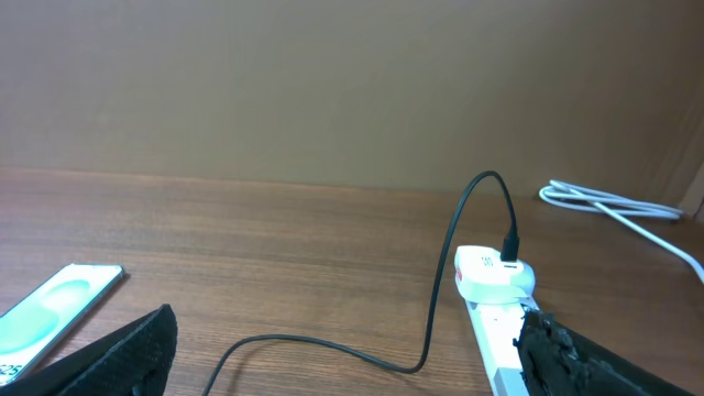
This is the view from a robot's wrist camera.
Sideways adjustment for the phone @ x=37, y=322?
About 282 millimetres to the left, I think.
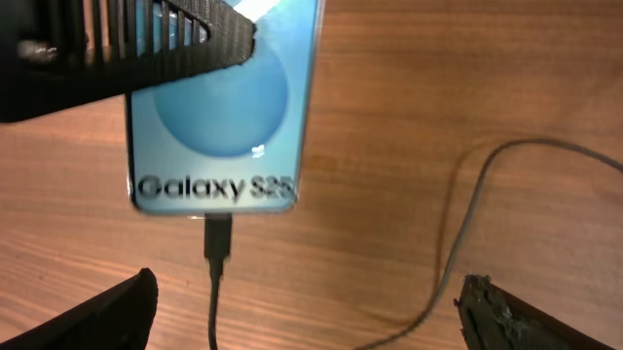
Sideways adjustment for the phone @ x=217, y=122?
About 37 millimetres to the left, I think.
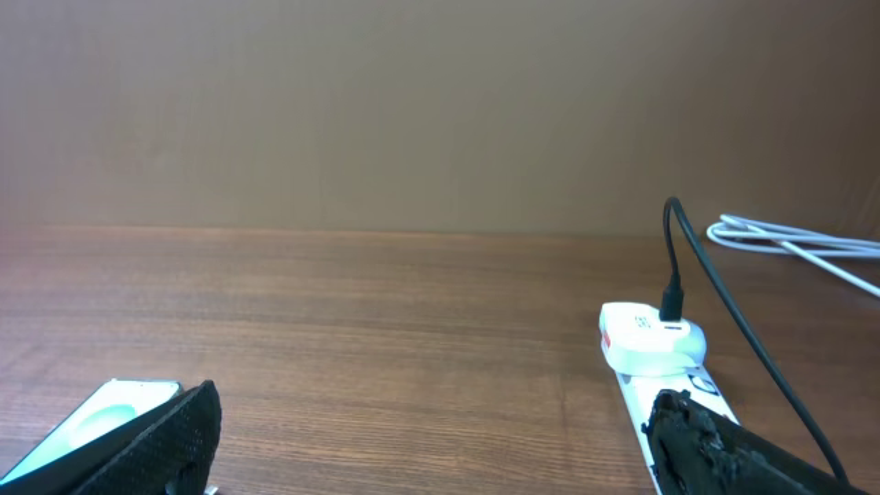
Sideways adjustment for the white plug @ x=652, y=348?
About 158 millimetres to the right, I think.
